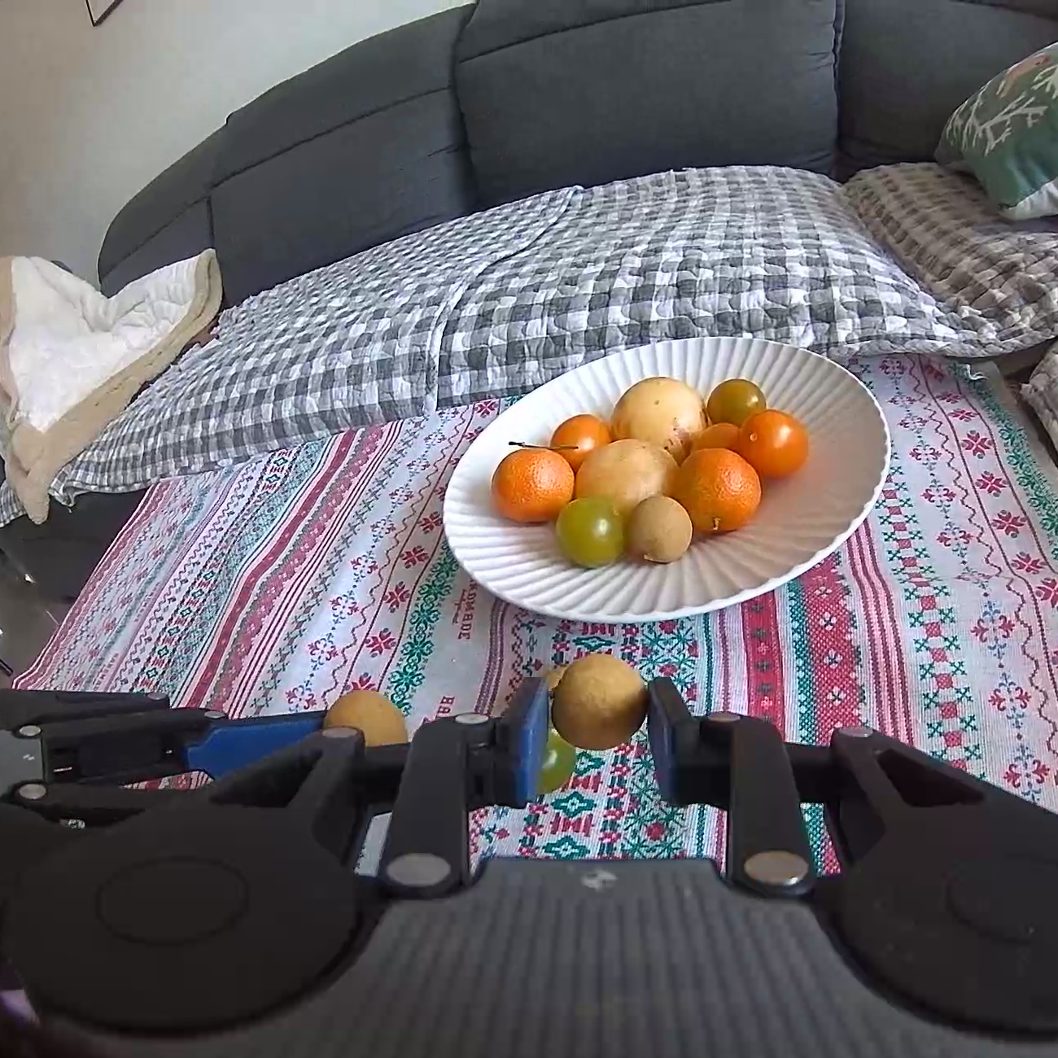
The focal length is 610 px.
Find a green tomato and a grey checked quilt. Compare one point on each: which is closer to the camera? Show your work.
Green tomato: pixel (589, 531), depth ≈ 24.6 cm
Grey checked quilt: pixel (489, 303), depth ≈ 43.7 cm
Depths: 24.6 < 43.7
Closer to the camera: green tomato
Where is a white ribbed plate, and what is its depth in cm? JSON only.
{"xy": [806, 516], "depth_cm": 23.5}
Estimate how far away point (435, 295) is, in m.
0.462
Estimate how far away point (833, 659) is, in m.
0.214
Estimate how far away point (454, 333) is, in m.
0.433
